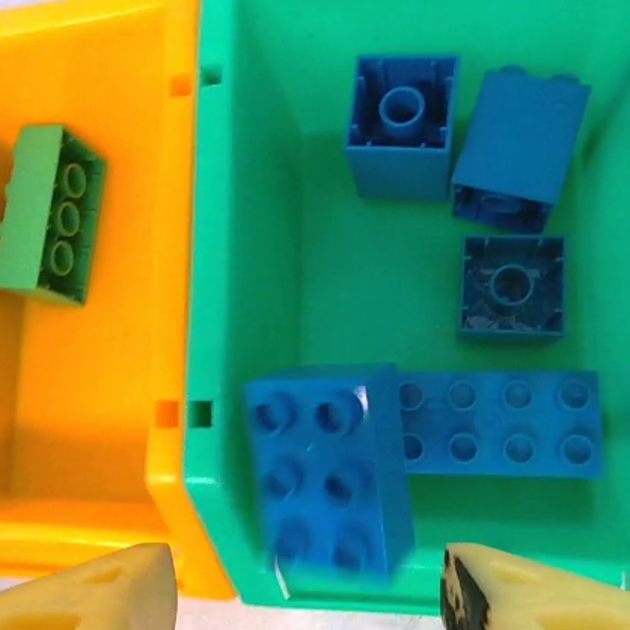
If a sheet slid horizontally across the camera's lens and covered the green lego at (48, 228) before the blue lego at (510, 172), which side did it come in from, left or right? left
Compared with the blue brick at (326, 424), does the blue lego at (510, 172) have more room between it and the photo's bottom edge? yes
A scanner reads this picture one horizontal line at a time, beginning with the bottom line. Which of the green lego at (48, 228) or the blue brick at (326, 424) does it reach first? the blue brick
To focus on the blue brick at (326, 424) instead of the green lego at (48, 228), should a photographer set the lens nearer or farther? nearer
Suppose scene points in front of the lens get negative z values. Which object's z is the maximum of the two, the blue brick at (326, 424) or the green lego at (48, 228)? the blue brick
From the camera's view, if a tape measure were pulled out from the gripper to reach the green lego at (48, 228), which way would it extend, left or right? left
